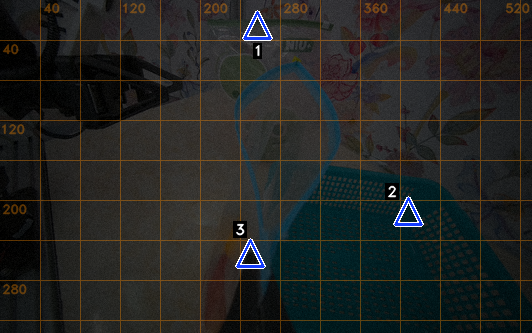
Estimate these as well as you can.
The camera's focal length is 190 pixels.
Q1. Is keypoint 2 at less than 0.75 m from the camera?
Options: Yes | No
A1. Yes

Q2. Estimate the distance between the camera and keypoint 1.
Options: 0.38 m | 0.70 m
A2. 0.38 m

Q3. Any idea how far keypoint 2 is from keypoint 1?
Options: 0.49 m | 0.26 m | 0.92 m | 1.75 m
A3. 0.49 m

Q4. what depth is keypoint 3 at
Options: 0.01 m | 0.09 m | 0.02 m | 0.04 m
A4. 0.09 m

